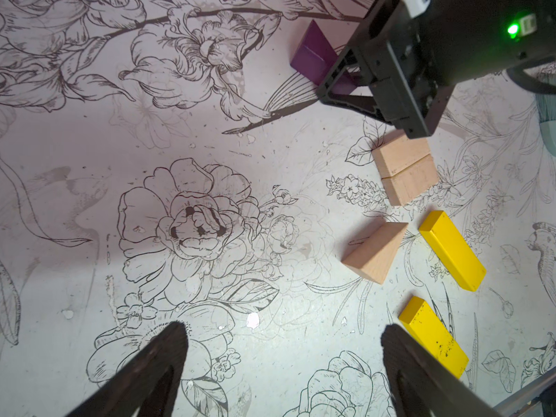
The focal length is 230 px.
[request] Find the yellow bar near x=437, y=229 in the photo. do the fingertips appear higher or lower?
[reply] lower
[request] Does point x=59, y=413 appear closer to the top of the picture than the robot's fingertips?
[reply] no
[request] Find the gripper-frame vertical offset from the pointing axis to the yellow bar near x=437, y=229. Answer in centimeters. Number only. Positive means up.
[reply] -4.5
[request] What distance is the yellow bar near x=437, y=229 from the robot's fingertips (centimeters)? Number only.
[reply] 22.1
